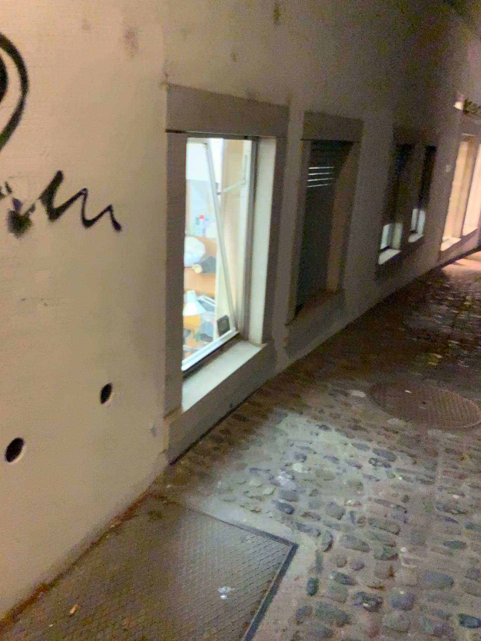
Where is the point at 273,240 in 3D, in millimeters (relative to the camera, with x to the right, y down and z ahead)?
(200, -436, 3186)

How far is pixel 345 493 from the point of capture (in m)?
2.33

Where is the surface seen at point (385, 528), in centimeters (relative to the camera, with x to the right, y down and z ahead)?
(58, 85, 211)

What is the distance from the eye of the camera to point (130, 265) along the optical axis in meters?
1.88

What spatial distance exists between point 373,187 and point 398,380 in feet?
6.16

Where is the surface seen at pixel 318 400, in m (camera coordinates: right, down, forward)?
(0.48, 0.53, 3.25)

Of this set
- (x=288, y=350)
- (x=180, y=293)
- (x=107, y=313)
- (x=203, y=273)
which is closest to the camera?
(x=107, y=313)

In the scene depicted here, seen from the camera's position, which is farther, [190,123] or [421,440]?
[421,440]

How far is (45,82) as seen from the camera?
4.46 feet

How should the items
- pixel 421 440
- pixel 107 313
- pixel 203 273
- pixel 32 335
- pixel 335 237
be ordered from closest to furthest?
pixel 32 335, pixel 107 313, pixel 421 440, pixel 203 273, pixel 335 237

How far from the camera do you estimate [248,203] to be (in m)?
2.95

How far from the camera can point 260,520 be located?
6.80 feet

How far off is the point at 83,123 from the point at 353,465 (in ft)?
6.30

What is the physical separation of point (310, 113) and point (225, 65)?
119 cm

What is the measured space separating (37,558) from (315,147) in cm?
305

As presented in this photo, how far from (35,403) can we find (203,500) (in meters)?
0.91

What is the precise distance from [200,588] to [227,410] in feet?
4.23

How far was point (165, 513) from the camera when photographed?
6.74 ft

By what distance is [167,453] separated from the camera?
7.77 feet

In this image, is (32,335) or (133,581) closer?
(32,335)

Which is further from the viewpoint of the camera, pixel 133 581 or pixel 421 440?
pixel 421 440

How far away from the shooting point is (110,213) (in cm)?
171

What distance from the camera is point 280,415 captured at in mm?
2990
